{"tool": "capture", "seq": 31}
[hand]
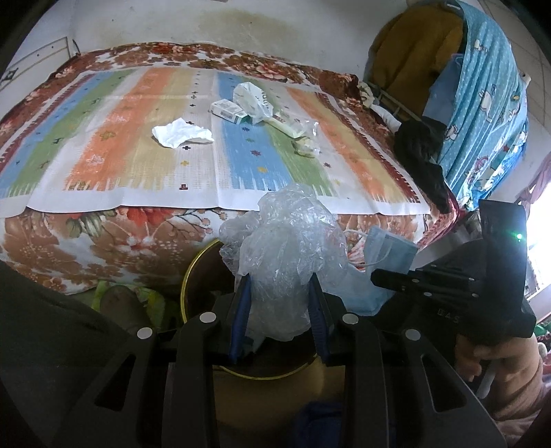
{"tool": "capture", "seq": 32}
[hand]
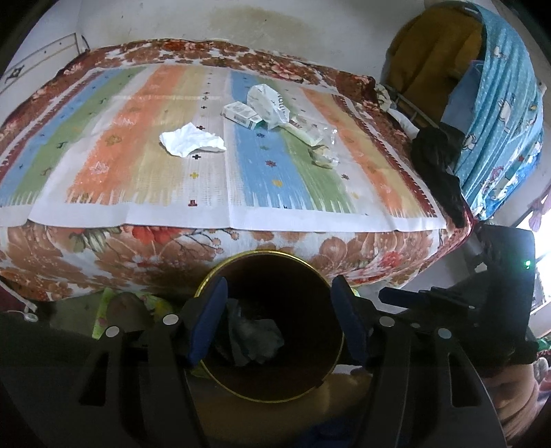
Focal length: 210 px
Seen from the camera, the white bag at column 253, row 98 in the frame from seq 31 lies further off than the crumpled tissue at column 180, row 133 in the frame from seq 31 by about ten centimetres.
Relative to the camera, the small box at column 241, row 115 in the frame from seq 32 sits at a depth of forty-five centimetres.
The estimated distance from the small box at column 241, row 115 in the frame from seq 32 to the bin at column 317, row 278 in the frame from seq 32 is forty centimetres.
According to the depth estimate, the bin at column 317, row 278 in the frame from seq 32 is thirty-six centimetres from the camera.
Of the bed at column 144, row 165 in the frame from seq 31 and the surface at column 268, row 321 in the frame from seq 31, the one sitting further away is the bed at column 144, row 165 in the frame from seq 31.
